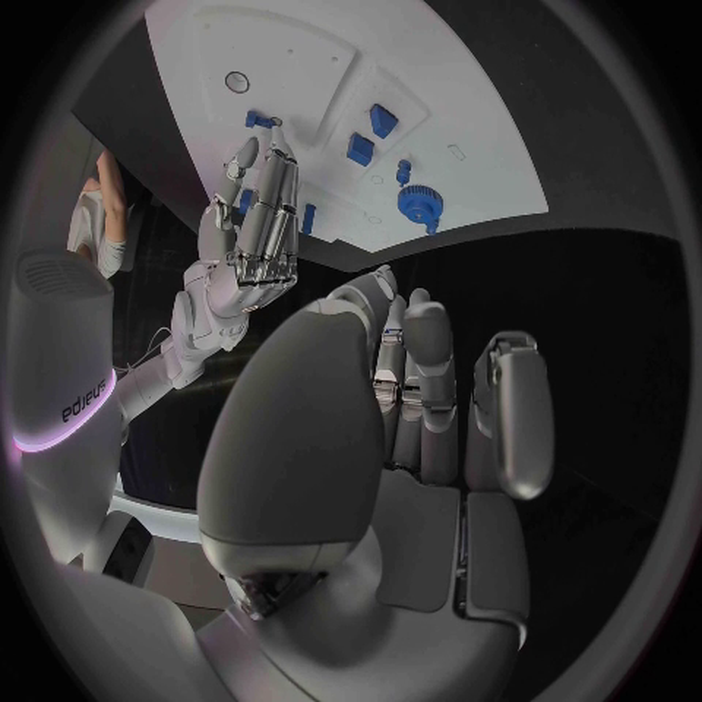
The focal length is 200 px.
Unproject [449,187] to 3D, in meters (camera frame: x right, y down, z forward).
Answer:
(0.113, -0.154, 0.182)

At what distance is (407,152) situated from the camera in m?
0.15

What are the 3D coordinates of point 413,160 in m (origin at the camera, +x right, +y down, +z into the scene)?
(0.063, -0.160, 0.161)

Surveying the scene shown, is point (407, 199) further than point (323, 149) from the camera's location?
Yes

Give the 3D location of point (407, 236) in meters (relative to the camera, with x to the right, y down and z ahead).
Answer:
(0.099, -0.170, 0.326)

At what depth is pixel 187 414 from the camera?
1.08 metres

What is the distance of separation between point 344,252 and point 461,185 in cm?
37.2

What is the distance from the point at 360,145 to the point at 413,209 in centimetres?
10.3

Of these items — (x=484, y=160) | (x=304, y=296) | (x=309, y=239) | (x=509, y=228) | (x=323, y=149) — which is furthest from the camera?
(x=304, y=296)

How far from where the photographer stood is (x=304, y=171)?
210mm

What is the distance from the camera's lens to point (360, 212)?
0.28 meters

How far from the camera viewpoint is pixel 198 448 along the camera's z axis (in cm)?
113.5

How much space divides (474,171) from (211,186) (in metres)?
0.38

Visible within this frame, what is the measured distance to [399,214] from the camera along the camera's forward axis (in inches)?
10.57

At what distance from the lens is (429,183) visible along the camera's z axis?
7.38 inches

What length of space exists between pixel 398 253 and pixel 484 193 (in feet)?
0.86

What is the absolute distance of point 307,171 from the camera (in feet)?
0.69

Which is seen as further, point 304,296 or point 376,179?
point 304,296

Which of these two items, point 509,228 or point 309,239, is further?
point 309,239

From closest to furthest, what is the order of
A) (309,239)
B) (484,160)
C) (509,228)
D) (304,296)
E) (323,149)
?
(484,160)
(323,149)
(509,228)
(309,239)
(304,296)

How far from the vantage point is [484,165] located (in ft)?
0.43

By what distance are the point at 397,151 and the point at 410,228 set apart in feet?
0.51

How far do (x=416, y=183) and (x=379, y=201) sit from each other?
67mm
